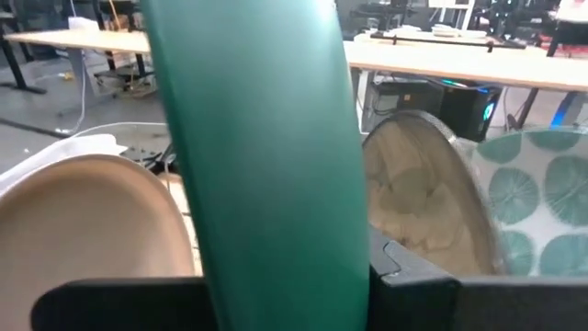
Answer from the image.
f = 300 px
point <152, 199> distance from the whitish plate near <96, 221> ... 0.04 m
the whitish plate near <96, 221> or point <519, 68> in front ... the whitish plate near <96, 221>
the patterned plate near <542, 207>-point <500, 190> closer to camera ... the patterned plate near <542, 207>
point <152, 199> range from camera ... 0.26 m
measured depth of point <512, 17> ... 2.14 m
